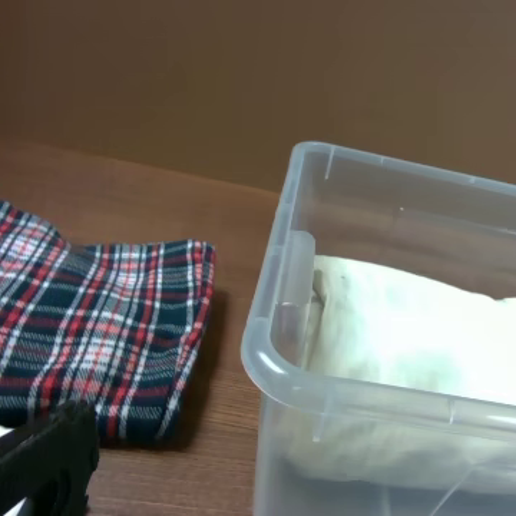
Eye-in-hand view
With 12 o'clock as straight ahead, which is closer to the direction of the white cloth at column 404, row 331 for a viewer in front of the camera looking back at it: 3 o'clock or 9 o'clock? 9 o'clock
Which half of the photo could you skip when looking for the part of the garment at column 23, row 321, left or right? right
